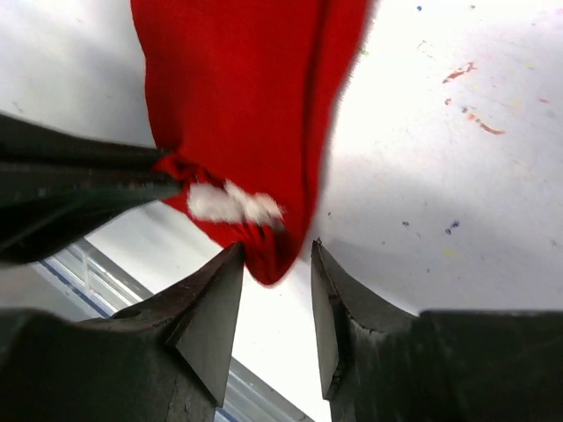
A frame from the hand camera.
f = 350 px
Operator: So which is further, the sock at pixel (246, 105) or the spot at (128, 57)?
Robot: spot at (128, 57)
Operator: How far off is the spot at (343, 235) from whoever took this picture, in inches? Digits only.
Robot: 5.7
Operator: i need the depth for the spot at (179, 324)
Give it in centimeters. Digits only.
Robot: 7.0
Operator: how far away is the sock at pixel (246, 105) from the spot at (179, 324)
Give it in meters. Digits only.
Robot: 0.085
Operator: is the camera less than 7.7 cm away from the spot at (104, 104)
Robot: no
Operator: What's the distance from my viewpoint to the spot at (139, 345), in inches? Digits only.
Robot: 2.0
